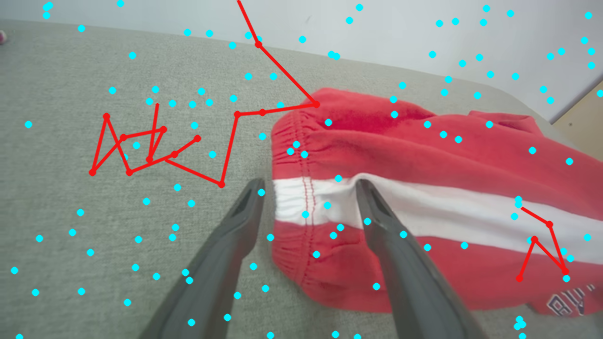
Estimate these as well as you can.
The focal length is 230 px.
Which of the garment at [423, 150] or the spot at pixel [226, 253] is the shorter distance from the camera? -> The spot at pixel [226, 253]
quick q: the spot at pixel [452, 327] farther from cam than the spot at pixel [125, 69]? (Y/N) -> N
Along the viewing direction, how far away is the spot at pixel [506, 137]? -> 150 mm
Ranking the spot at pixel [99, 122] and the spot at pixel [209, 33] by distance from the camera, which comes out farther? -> The spot at pixel [209, 33]
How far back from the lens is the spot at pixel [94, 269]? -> 96 mm
